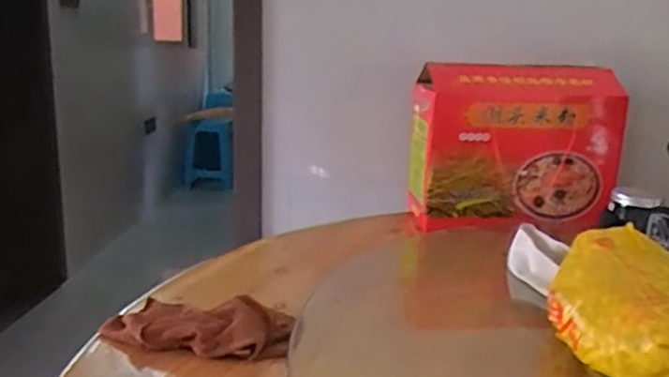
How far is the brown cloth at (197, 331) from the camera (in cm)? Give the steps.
Edge pixels: (107, 320), (292, 330)
Actual size ≈ 23.5 cm
Apparent size = √((292 − 107)² + (330 − 320)²) = 185 px
Focal length ≈ 660 px
Depth = focal length × actual size / apparent size = 660 × 23.5 / 185 = 83.8 cm
